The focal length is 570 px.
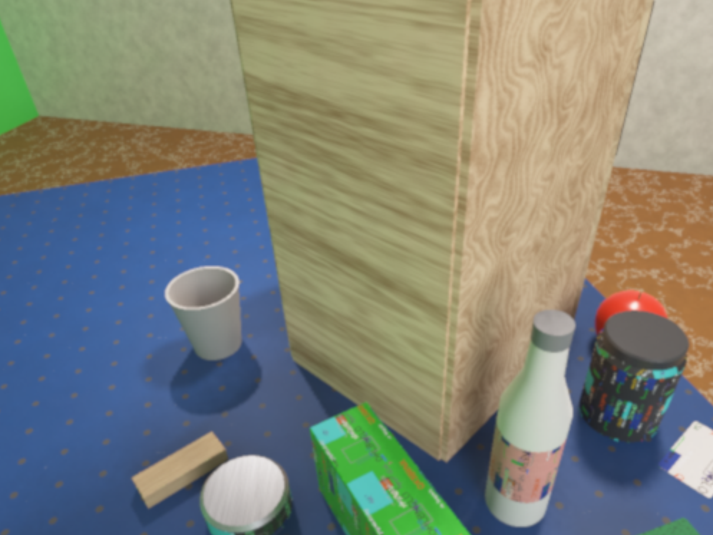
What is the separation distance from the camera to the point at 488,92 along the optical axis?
0.381m

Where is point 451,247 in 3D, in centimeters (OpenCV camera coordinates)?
(7.3, -1.5, 43.9)

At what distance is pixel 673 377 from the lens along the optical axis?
21.16 inches

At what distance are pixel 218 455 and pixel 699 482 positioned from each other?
495 millimetres

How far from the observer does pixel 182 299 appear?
29.10 inches

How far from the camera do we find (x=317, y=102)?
476mm

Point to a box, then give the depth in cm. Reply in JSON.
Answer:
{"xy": [393, 518], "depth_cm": 43.2}

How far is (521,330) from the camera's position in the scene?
23.63 inches

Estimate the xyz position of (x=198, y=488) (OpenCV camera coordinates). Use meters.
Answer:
(-0.164, 0.230, 0.579)

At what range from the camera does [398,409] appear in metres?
0.602

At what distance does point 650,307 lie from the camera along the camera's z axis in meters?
0.664

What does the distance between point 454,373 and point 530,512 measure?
0.150 m

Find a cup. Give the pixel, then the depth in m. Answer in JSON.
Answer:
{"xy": [210, 322], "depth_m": 0.692}

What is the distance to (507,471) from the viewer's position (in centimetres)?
48.6
